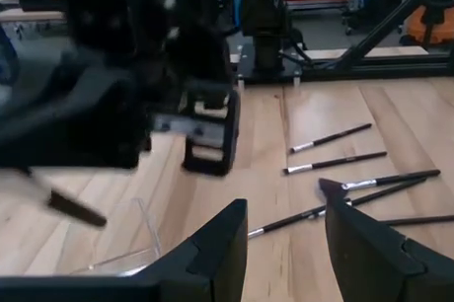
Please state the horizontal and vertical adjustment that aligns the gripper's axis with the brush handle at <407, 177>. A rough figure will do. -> To center the brush handle at <407, 177> on the tool axis, the gripper moves 164 mm to the right and 93 mm down.
